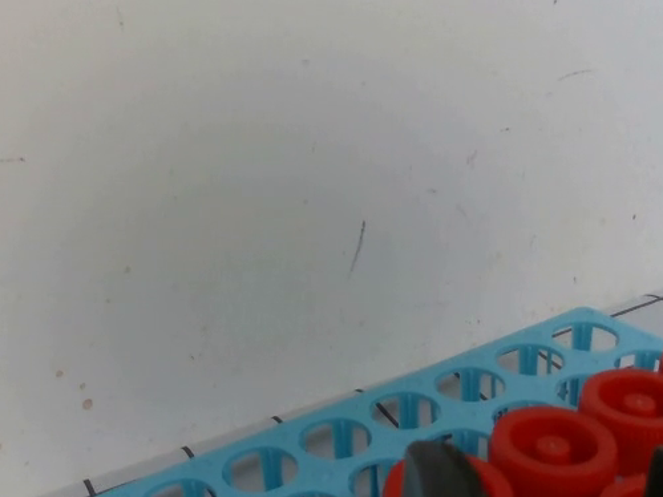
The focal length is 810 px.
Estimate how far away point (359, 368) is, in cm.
42.3
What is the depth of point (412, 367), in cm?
43.8
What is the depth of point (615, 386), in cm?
22.3
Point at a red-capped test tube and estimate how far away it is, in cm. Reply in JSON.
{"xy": [553, 452], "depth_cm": 19.7}
